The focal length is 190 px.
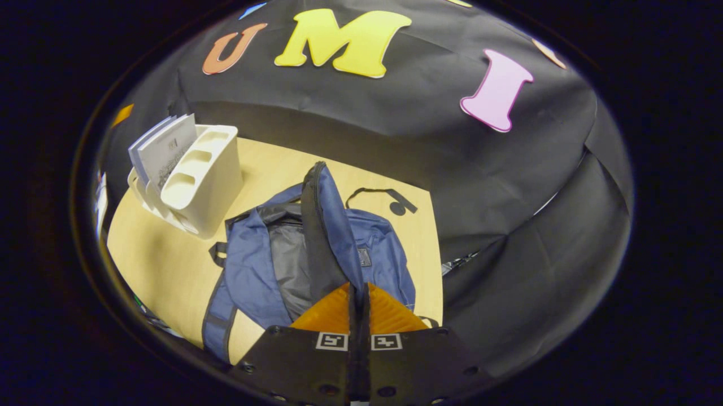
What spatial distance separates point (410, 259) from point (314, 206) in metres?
0.373

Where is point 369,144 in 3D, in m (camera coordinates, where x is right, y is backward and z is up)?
(0.037, -0.529, 0.268)

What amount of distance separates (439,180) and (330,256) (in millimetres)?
584

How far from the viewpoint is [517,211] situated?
1.728ft

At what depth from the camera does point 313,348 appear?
6.0cm

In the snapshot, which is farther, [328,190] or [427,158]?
[427,158]

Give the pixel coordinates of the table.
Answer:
(169, 265)

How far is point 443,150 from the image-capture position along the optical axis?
1.582 feet

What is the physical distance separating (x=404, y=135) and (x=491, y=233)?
1.941 ft

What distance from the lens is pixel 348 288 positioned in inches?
5.17

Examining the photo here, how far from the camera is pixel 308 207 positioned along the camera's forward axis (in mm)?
170

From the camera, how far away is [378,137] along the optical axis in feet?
1.641

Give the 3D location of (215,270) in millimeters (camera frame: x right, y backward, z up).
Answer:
(-313, -307, -126)

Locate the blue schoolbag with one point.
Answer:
[248, 270]

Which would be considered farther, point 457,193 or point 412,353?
point 457,193

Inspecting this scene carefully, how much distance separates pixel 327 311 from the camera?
9.9 centimetres

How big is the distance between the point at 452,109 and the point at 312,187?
45.4cm

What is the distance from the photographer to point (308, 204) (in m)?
0.170

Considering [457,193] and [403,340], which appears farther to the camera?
[457,193]
